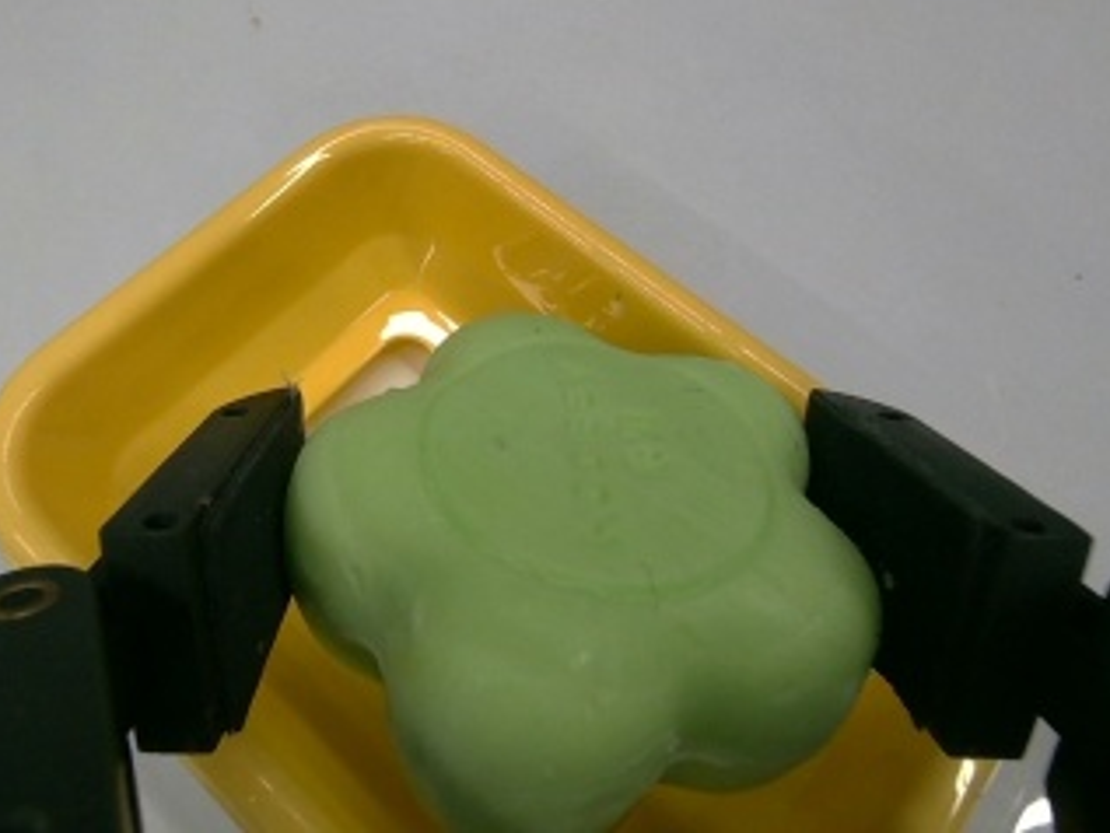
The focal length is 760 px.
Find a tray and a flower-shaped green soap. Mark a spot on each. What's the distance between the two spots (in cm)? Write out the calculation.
Tray: at (397, 236), depth ≈ 13.9 cm
Flower-shaped green soap: at (586, 579), depth ≈ 6.7 cm
Gap in the image plane ≈ 5.3 cm
Depth gap = 13.9 − 6.7 = 7.2 cm
Distance = √(gap in the image plane² + depth gap²) = √(5.3² + 7.2²) = 8.9 cm
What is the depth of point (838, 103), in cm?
17.9
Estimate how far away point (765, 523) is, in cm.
7.3
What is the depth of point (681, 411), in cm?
8.1
